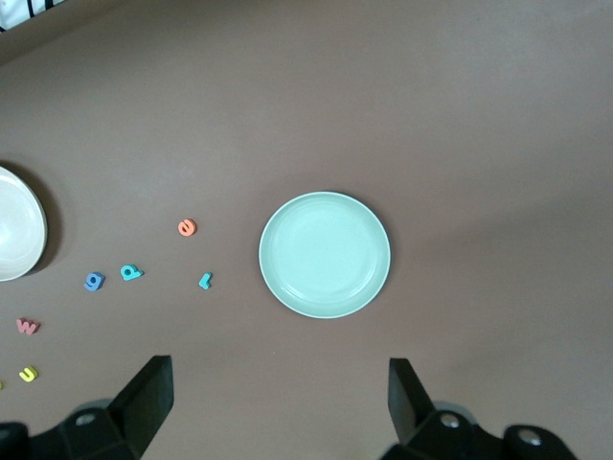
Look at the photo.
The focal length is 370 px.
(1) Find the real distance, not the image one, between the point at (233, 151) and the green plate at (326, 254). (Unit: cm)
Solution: about 21.4 cm
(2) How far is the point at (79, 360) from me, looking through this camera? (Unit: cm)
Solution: about 66.8 cm
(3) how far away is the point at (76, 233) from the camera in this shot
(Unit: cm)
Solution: about 61.8 cm
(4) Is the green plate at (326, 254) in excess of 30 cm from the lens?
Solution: yes
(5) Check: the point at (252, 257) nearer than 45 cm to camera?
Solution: no
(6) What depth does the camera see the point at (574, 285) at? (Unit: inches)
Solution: about 22.1 in
